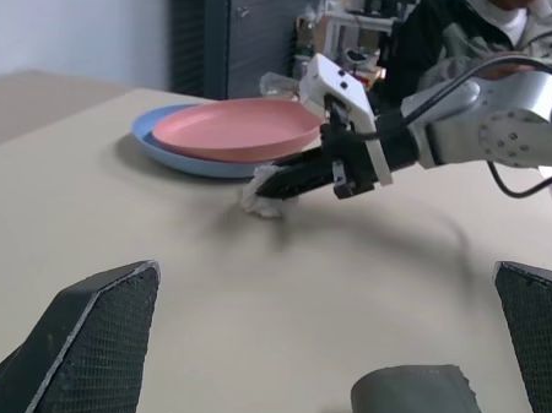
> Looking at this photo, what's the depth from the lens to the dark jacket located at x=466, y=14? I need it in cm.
~125.6 centimeters.
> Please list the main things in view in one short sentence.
In view are a pink plate on a blue plate, a robot arm at a crumpled white item, dark gripper fingers, a pale table, a dark cabinet and part of a person.
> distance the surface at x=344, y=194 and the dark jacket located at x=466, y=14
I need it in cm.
~106.8 centimeters.
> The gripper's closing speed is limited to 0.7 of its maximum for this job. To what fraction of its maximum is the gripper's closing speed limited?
0.7 of its maximum
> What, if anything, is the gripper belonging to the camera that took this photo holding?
Nothing
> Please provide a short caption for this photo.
Robot arm working at a table
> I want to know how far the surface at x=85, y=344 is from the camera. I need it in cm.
~6.8 centimeters.
